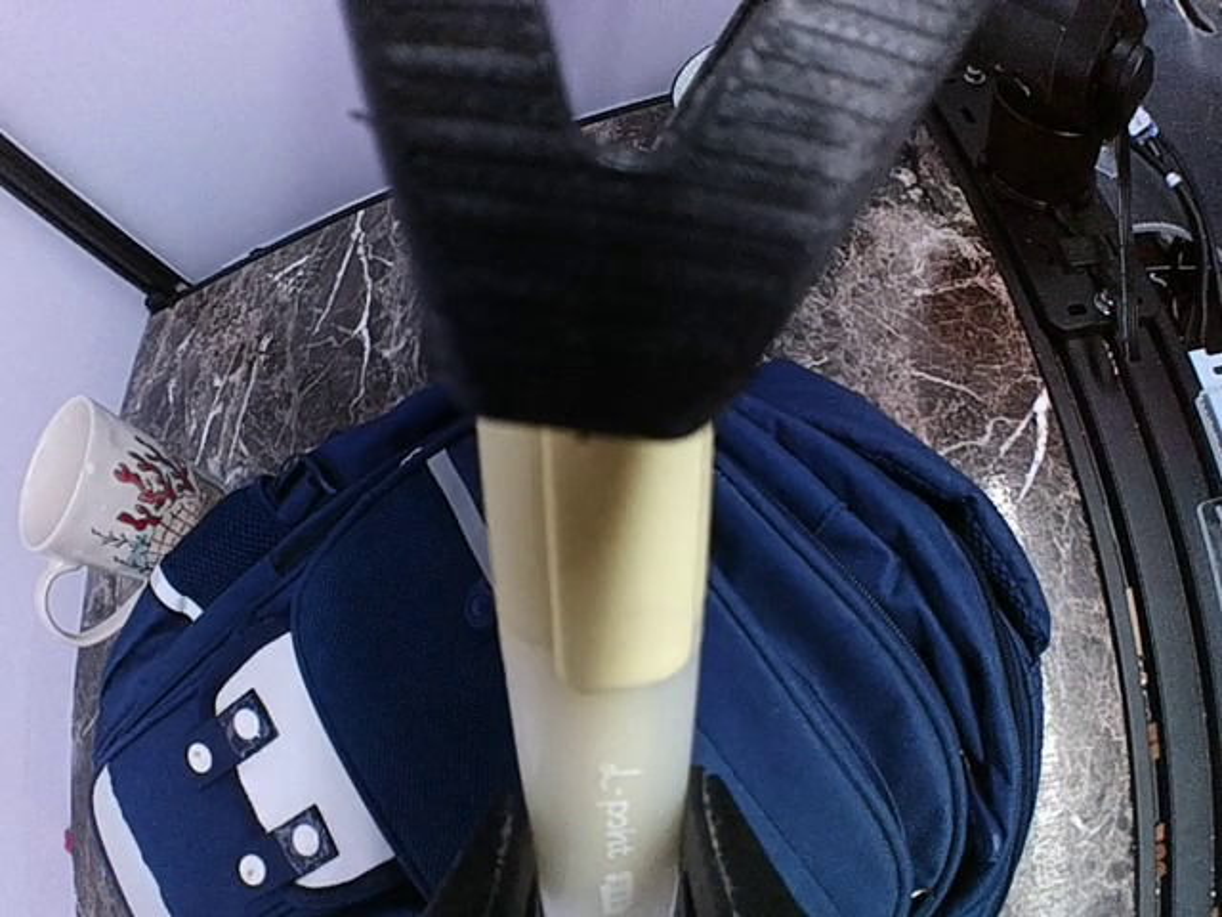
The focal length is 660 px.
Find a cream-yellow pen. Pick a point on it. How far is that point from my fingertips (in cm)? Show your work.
Where the fingertips would meet: at (609, 807), depth: about 9.2 cm
Cream-yellow pen: at (596, 726), depth: about 6.7 cm
Forward = object depth - fingertip depth = 6.7 - 9.2 = -2.5 cm
Right of the fingertips: about -0.2 cm
Down from the fingertips: about -2.5 cm
Total distance = sqrt(forward^2 + right^2 + down^2) = sqrt((-2.5)^2 + (-0.2)^2 + (-2.5)^2) = 3.5 cm
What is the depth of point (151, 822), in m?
0.238
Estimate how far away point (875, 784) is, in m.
0.157
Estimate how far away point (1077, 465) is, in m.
0.236
